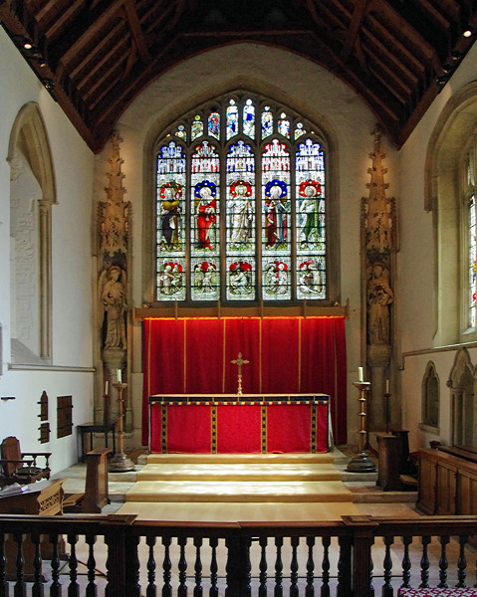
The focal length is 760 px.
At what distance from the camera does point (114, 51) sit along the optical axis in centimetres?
1150

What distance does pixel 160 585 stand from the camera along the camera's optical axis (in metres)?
5.93

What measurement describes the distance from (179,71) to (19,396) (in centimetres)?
695

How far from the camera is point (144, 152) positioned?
13.2 metres

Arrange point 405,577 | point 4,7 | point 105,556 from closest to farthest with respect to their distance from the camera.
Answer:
point 405,577
point 105,556
point 4,7

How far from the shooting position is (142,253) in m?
13.0

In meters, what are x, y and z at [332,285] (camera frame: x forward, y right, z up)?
(13.05, 1.60, 0.23)

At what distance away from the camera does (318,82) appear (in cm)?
1324

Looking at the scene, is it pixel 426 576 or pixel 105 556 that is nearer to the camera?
pixel 426 576

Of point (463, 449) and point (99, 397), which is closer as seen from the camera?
point (463, 449)

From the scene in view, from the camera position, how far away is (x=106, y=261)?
1291cm

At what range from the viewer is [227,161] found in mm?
13531

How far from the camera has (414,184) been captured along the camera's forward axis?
11797 mm

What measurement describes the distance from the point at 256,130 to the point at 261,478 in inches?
256

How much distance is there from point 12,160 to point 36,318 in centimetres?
240

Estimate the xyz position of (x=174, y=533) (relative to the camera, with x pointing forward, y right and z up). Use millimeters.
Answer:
(4215, -353, -1303)

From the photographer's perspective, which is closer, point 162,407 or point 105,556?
point 105,556

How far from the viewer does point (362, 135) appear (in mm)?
13109

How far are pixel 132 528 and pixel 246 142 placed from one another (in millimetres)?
10203

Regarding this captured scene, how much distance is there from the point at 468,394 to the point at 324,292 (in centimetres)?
423

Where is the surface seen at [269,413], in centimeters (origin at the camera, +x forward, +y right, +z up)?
(1089, 44, -164)

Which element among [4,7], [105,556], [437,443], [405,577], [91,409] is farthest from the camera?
[91,409]

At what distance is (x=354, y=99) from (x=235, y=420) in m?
6.03
